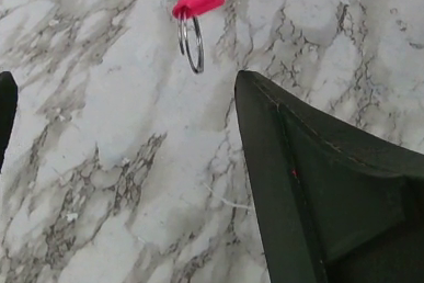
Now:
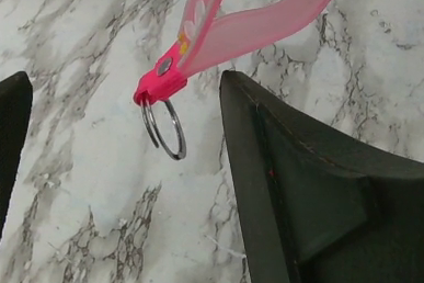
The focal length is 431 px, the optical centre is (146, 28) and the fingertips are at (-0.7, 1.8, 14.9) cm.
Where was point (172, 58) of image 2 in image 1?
out of view
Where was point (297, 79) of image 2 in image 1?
[309, 59]
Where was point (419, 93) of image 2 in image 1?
[422, 89]
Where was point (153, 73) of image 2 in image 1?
out of view
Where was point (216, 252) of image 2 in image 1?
[209, 199]
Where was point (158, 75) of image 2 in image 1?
out of view
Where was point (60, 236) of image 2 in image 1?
[65, 164]
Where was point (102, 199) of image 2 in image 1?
[109, 138]
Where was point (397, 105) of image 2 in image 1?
[399, 96]
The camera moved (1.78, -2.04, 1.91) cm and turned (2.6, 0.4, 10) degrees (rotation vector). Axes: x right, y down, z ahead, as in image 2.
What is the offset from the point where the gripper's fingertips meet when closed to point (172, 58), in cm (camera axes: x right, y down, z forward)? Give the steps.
In image 1: out of view, so can't triangulate
Depth ≈ 13.7 cm
Right of the camera = (x − centre x) × depth / focal length = (172 − 146) × 13.7 / 431 = 0.8 cm
Down from the camera = (y − centre y) × depth / focal length = (58 − 28) × 13.7 / 431 = 1.0 cm
Offset = (right, down, depth) − fingertips = (0.8, 1.0, 13.7) − (-0.7, 1.8, 14.9) = (1.5, -0.8, -1.2) cm
Would closing now pinch that exact spot? maybe
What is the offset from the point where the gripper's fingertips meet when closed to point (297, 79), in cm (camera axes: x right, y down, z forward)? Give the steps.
In image 1: (309, 59)
Lens distortion: small
With the camera's turn undone = (309, 59) rotated by (-2.6, -0.4, -10) degrees = (311, 50)
Parallax in y = 50 − 79 = -29 px
Pixels from centre = 50 − 28 = 22 px
Depth = (focal length × move down − pixels from centre × move ahead) / parallax = (431 × (-2.04) − 22 × 1.91) / (-29) = (-879.24 − 42.02) / (-29) = -921.26 / (-29) = 31.8 cm
Right of the camera = (x − centre x) × depth / focal length = (297 − 146) × 31.8 / 431 = 11.1 cm
Down from the camera = (y − centre y) × depth / focal length = (79 − 28) × 31.8 / 431 = 3.8 cm
Offset = (right, down, depth) − fingertips = (11.1, 3.8, 31.8) − (-0.7, 1.8, 14.9) = (11.8, 2.0, 16.9) cm
Would closing now pinch that exact spot? no
